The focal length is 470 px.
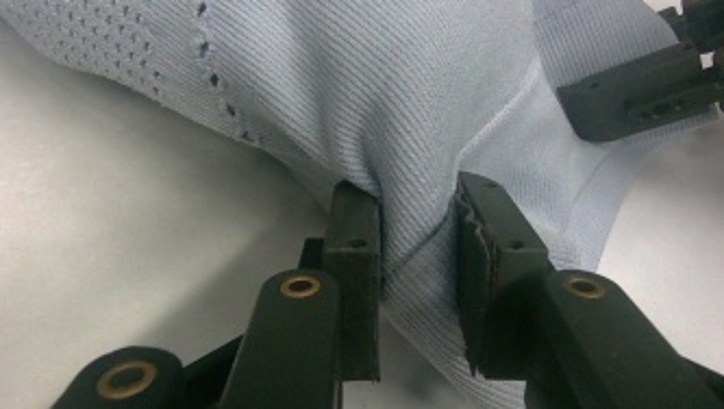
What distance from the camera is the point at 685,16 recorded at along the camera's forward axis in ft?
0.508

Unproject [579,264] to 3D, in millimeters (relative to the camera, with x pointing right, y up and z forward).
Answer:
(66, -18, 141)

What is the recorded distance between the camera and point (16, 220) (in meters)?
0.123

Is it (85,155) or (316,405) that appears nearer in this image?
(316,405)

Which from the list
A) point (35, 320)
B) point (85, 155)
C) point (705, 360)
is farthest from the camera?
point (705, 360)

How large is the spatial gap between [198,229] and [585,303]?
0.103m

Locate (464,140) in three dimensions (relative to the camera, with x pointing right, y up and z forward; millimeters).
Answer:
(23, 14, 104)

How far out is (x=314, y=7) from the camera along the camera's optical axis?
0.088m

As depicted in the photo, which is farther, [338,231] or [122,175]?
[122,175]

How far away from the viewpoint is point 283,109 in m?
0.094

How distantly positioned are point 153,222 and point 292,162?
0.159ft

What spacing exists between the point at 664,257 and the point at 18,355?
7.89 inches

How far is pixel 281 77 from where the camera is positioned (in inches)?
3.62

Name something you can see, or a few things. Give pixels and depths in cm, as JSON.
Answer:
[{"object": "ribbed fabric", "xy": [418, 249], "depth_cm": 9.4}]

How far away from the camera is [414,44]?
0.295 ft

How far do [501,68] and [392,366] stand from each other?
0.084m

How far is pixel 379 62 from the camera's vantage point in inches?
3.50

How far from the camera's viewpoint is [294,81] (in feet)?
0.304
